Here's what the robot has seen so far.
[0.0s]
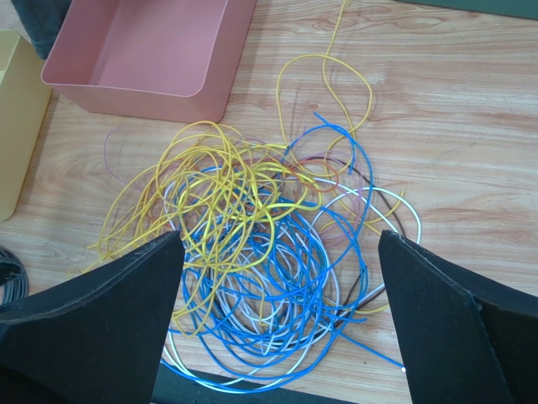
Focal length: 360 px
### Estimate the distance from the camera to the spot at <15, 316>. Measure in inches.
I'd say 2.7 inches.

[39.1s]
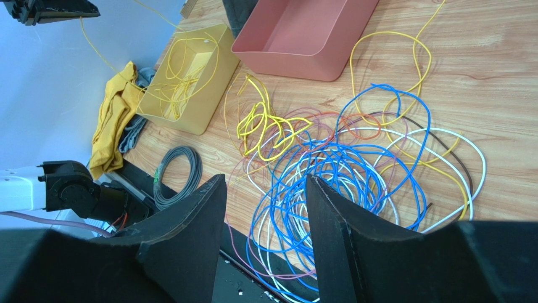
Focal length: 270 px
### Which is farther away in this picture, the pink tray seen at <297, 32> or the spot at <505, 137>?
the pink tray seen at <297, 32>

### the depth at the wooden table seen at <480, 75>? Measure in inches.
Around 10.5 inches.

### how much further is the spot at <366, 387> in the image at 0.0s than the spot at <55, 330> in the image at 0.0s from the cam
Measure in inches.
8.5 inches more distance.

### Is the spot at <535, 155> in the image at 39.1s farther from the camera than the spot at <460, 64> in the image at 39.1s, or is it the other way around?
I think the spot at <460, 64> in the image at 39.1s.

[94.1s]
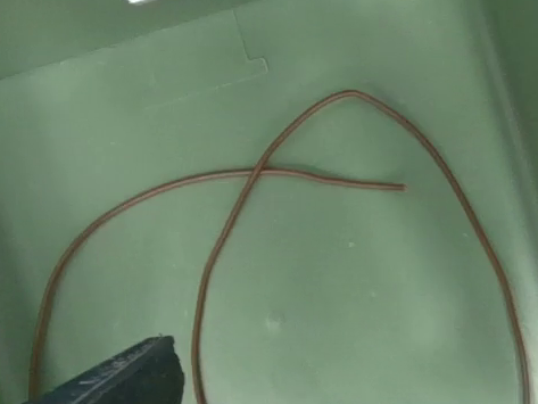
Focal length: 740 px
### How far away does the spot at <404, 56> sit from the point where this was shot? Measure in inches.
Looks like 9.0 inches.

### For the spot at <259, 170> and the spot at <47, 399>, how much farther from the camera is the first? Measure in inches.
It's 4.7 inches deeper.

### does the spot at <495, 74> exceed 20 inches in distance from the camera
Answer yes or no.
no

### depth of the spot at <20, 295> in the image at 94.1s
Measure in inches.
It's 9.6 inches away.

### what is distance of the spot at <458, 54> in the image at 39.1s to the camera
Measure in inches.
Roughly 11.3 inches.

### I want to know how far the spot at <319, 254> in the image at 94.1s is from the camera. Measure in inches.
That's 9.0 inches.

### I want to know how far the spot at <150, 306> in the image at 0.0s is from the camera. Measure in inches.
About 4.5 inches from the camera.

